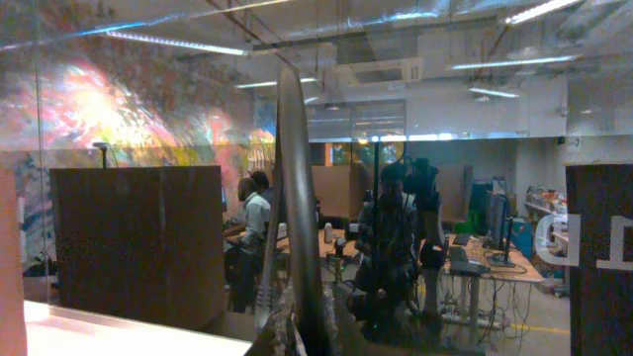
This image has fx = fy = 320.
Q1. hey which is further back, pixel (79, 302) or pixel (590, 242)
A1. pixel (79, 302)

Q2. How much distance separates the camera from pixel (179, 185), in feet? Number only.
A2. 4

Q3. How far off is pixel (186, 236) from whoever took this picture, in feet? Number only.
A3. 4

Q4. Work out how far pixel (190, 127) is from the camera's viewpoint. Report lengths in feet. Number only.
A4. 5

Q5. Which is at less depth: pixel (63, 110) or pixel (42, 314)?
A5. pixel (42, 314)

Q6. Let me check the distance from pixel (63, 110) to pixel (42, 314). Report lengths in feet. Number only.
A6. 3

Q7. Distance of pixel (186, 236) relative to pixel (590, 242), in feet? Number only.
A7. 4

Q8. need distance pixel (190, 127) to pixel (79, 302)
Report lengths in feet. Number only.
A8. 3

